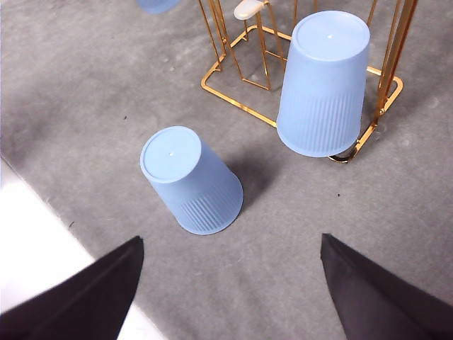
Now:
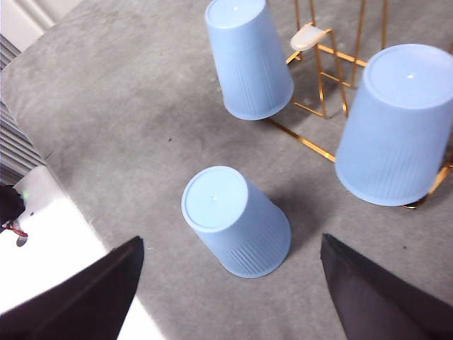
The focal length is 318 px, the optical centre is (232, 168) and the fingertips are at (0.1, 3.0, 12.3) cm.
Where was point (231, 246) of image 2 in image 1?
[187, 197]
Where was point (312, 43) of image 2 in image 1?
[253, 12]
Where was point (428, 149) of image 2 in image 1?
[349, 98]
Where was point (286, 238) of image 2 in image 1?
[239, 195]
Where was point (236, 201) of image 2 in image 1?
[191, 154]
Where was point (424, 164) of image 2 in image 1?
[347, 113]
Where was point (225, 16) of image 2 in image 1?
out of view
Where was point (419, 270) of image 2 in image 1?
[351, 212]
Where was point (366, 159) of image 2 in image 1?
[300, 111]
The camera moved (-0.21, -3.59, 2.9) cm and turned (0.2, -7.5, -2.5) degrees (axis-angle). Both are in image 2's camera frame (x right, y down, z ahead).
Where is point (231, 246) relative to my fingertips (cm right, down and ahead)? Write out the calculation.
In image 1: (187, 197)
Lens distortion: small
Corrected for the turn = (187, 197) rotated by (-0.2, 7.5, 2.5) degrees = (228, 197)
Parallax in y = 197 − 246 = -49 px
Pixels from centre = 197 − 168 = 29 px
Depth = (focal length × move down − pixels from centre × move ahead) ÷ parallax = (318 × (-3.59) − 29 × 2.9) ÷ (-49) = (-1141.62 − 84.1) ÷ (-49) = -1225.72 ÷ (-49) = 25.0 cm
Right of the camera = (x − centre x) × depth ÷ focal length = (231 − 232) × 25.0 ÷ 318 = -0.1 cm
Down from the camera = (y − centre y) × depth ÷ focal length = (246 − 168) × 25.0 ÷ 318 = 6.1 cm
Offset = (right, down, depth) − fingertips = (-0.1, 6.1, 25.0) − (0.1, 3.0, 12.3) = (-0.2, 3.1, 12.7) cm
If I closed now, would that point be between the fingertips? no
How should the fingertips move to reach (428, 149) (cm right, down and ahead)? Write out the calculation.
In image 1: (349, 98)
Lens distortion: small
Corrected for the turn = (349, 98) rotated by (-0.2, 7.5, 2.5) degrees = (402, 101)
Parallax in y = 101 − 149 = -48 px
Pixels from centre = 101 − 168 = -67 px
Depth = (focal length × move down − pixels from centre × move ahead) ÷ parallax = (318 × (-3.59) − (-67) × 2.9) ÷ (-48) = (-1141.62 − (-194.3)) ÷ (-48) = -947.32 ÷ (-48) = 19.7 cm
Right of the camera = (x − centre x) × depth ÷ focal length = (428 − 232) × 19.7 ÷ 318 = 12.1 cm
Down from the camera = (y − centre y) × depth ÷ focal length = (149 − 168) × 19.7 ÷ 318 = -1.2 cm
Offset = (right, down, depth) − fingertips = (12.1, -1.2, 19.7) − (0.1, 3.0, 12.3) = (12.0, -4.2, 7.4) cm
If I closed now, would that point be between the fingertips? no
